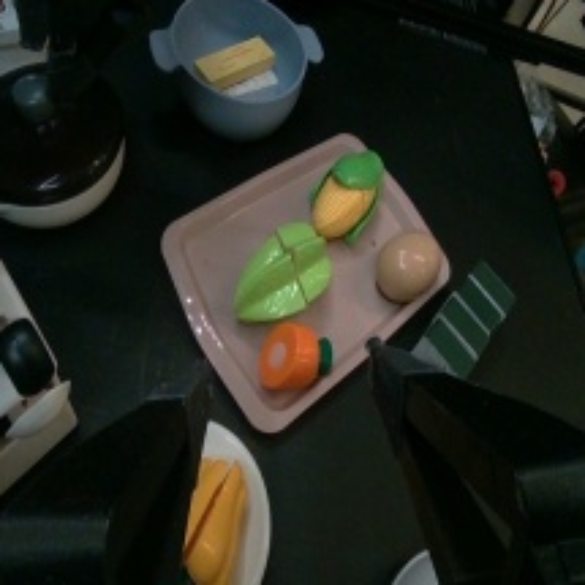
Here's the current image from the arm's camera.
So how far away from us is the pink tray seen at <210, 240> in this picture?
35.6 centimetres.

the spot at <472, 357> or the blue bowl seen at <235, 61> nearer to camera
The spot at <472, 357>.

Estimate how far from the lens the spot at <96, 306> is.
31.3 centimetres.

